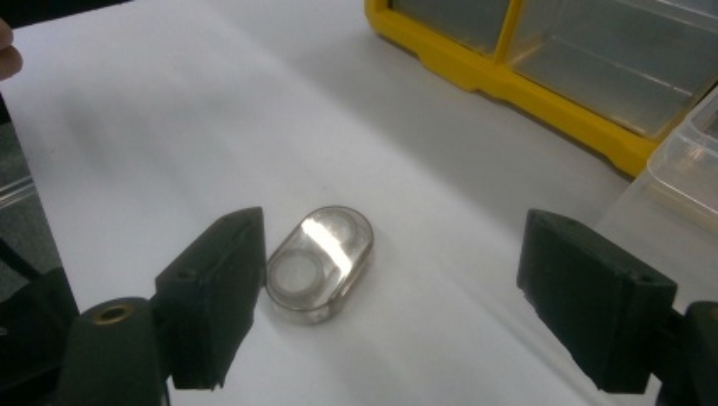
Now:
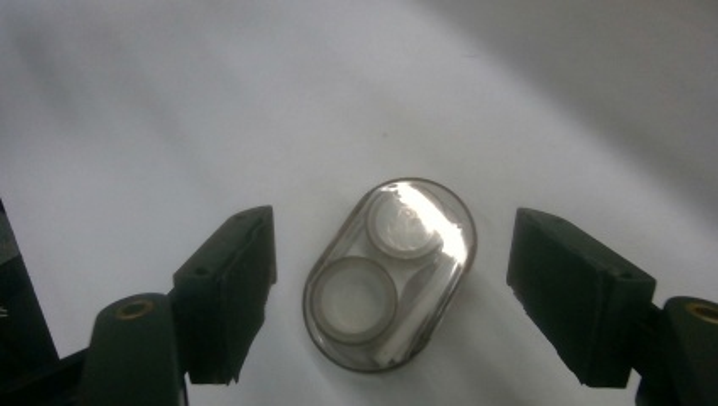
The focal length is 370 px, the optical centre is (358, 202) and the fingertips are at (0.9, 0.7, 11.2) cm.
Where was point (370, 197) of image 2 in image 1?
[310, 218]
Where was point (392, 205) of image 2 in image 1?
[323, 221]
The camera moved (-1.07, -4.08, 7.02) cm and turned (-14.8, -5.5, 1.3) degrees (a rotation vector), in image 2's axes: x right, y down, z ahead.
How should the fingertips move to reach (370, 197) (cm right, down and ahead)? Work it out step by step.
In image 1: (310, 218)
Lens distortion: small
Without the rotation = (310, 218) rotated by (14.8, 5.5, -1.3) degrees = (345, 122)
Disparity in y = 122 - 197 = -75 px
Pixels from centre = 122 - 202 = -80 px
Depth = (focal length * move down - pixels from centre * move ahead) / disparity = (370 * (-4.08) - (-80) * 7.02) / (-75) = (-1509.6 - (-561.6)) / (-75) = -948 / (-75) = 12.6 cm
Right of the camera = (x - centre x) * depth / focal length = (370 - 358) * 12.6 / 370 = 0.4 cm
Down from the camera = (y - centre y) * depth / focal length = (197 - 202) * 12.6 / 370 = -0.2 cm
Offset = (right, down, depth) - fingertips = (0.4, -0.2, 12.6) - (0.9, 0.7, 11.2) = (-0.5, -0.9, 1.4) cm
Would closing now pinch that exact spot? no
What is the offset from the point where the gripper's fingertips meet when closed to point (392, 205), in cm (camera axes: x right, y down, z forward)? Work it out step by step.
In image 1: (323, 221)
Lens distortion: small
Without the rotation = (323, 221) rotated by (14.8, 5.5, -1.3) degrees = (358, 125)
Disparity in y = 125 - 205 = -80 px
Pixels from centre = 125 - 202 = -77 px
Depth = (focal length * move down - pixels from centre * move ahead) / disparity = (370 * (-4.08) - (-77) * 7.02) / (-80) = (-1509.6 - (-540.54)) / (-80) = -969.06 / (-80) = 12.1 cm
Right of the camera = (x - centre x) * depth / focal length = (392 - 358) * 12.1 / 370 = 1.1 cm
Down from the camera = (y - centre y) * depth / focal length = (205 - 202) * 12.1 / 370 = 0.1 cm
Offset = (right, down, depth) - fingertips = (1.1, 0.1, 12.1) - (0.9, 0.7, 11.2) = (0.2, -0.6, 0.9) cm
Would closing now pinch that exact spot? maybe
